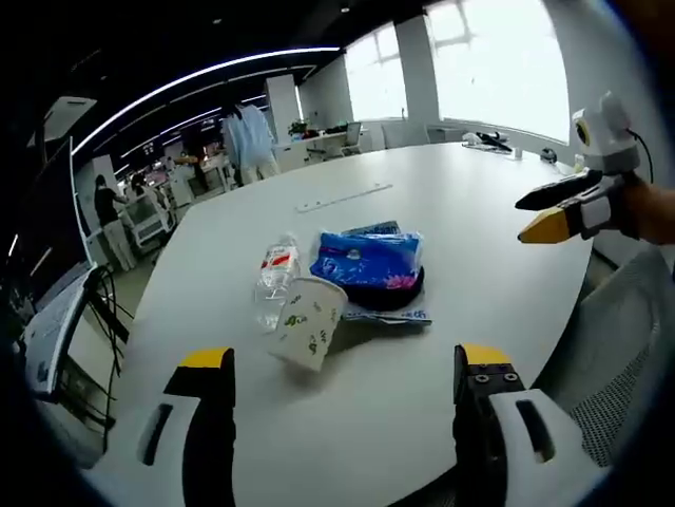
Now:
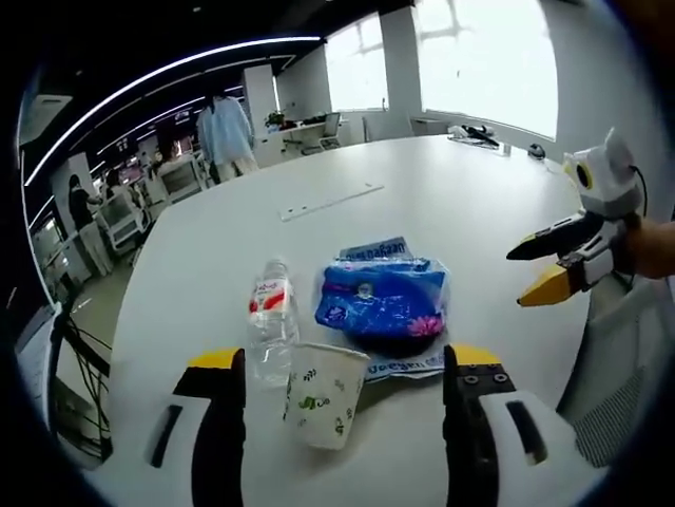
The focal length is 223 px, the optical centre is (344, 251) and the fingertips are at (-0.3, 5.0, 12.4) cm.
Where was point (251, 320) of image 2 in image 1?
[261, 273]
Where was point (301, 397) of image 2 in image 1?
[286, 317]
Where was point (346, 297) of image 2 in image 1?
[338, 258]
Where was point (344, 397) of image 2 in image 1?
[320, 318]
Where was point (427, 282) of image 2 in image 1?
[405, 248]
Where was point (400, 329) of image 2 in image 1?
[378, 282]
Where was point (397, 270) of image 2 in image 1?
[381, 239]
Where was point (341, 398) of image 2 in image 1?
[317, 318]
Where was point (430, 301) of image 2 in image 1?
[407, 263]
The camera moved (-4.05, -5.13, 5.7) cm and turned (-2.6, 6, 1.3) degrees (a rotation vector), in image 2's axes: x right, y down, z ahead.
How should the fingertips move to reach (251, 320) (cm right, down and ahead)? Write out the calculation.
Same point in image 1: (261, 273)
Lens distortion: too large to triangulate
Estimated depth ≈ 20.9 cm
Right of the camera ≈ -9.7 cm
Down from the camera ≈ 7.2 cm
Offset = (right, down, depth) - fingertips = (-9.7, 7.2, 20.9) - (-0.3, 5.0, 12.4) = (-9.4, 2.2, 8.5) cm
Between the fingers? no
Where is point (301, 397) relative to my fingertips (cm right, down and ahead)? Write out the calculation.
Same point in image 1: (286, 317)
Lens distortion: too large to triangulate
Estimated depth ≈ 13.3 cm
Right of the camera ≈ -3.1 cm
Down from the camera ≈ 10.5 cm
Offset = (right, down, depth) - fingertips = (-3.1, 10.5, 13.3) - (-0.3, 5.0, 12.4) = (-2.8, 5.5, 0.9) cm
Between the fingers? no
